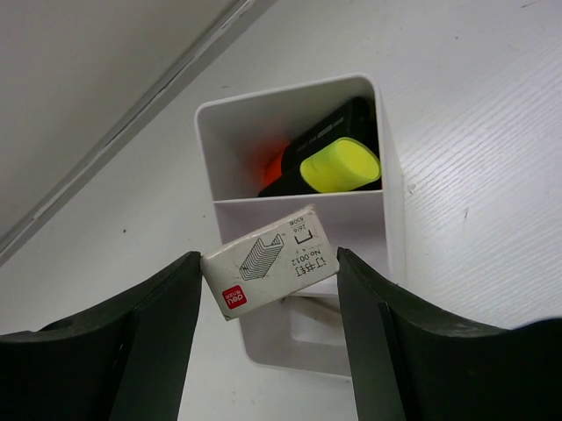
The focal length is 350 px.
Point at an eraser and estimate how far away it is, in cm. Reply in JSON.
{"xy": [285, 256], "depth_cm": 14.0}
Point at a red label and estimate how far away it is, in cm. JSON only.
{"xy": [234, 297], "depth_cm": 14.3}
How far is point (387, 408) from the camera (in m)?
0.077
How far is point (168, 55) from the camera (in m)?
0.387
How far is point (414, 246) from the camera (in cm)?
25.6
